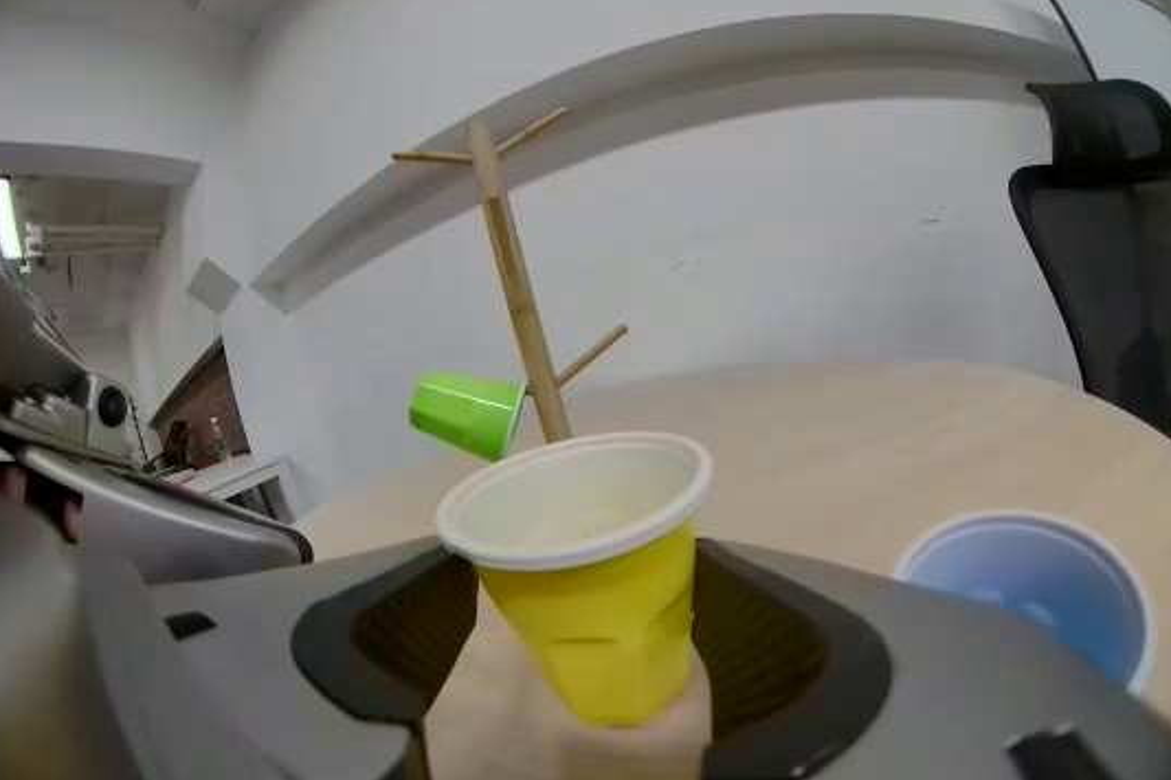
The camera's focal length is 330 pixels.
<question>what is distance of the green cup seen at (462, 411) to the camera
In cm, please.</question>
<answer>22.1 cm.</answer>
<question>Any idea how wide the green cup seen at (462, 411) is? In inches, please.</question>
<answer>1.9 in.</answer>
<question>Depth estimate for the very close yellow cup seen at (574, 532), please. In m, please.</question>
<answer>0.108 m.</answer>
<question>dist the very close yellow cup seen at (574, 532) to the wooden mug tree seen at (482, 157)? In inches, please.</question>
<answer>10.1 in.</answer>
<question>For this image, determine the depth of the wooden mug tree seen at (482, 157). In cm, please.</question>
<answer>22.2 cm.</answer>
